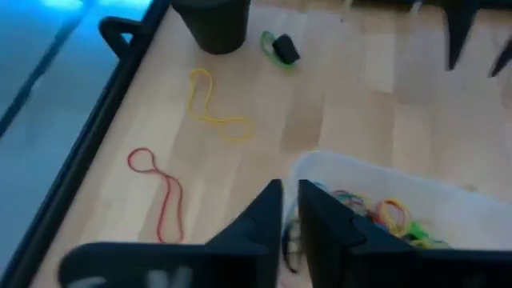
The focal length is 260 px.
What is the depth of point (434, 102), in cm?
34.8
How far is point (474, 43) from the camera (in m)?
0.384
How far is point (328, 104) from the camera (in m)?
0.354
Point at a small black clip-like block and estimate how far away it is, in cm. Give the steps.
Position in the image: (286, 53)
Edges: (277, 37), (293, 61)
Size in pixels = √((293 - 277)² + (61 - 37)²) = 29 px
Real size ≈ 4.1 cm
Distance = focal length · real size / size in pixels = 260 · 4.1 / 29 = 36.8 cm
